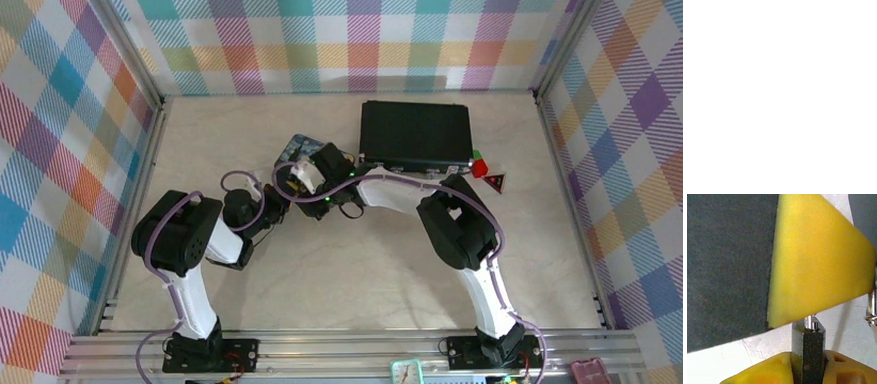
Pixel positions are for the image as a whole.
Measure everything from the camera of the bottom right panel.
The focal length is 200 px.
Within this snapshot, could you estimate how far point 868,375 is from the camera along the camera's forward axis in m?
0.064

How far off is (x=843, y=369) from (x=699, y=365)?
124mm

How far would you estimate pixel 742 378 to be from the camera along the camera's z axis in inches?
2.72

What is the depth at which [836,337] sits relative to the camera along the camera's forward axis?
0.404ft

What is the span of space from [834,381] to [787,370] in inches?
0.71

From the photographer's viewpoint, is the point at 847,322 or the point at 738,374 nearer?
the point at 738,374

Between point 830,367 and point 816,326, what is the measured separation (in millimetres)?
18

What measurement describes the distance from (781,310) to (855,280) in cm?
2.4

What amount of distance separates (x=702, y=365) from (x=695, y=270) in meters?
0.136

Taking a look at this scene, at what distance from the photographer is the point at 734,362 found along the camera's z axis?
0.146 meters

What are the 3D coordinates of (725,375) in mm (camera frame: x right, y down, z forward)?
(-41, 63, 146)

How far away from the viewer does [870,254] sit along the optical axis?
5.8cm

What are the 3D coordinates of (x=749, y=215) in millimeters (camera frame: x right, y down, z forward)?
(-7, -15, 41)

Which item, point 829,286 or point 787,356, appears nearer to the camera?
point 829,286

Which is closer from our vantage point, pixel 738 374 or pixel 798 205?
pixel 798 205

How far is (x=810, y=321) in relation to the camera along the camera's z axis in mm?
67

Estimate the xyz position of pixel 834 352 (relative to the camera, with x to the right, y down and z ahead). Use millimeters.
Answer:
(24, 29, 86)

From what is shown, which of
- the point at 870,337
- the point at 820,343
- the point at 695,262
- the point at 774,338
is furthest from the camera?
the point at 774,338

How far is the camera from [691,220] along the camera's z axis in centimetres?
3.9

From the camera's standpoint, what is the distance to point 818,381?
66 mm

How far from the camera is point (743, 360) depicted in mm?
143

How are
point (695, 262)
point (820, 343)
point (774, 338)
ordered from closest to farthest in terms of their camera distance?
point (695, 262), point (820, 343), point (774, 338)
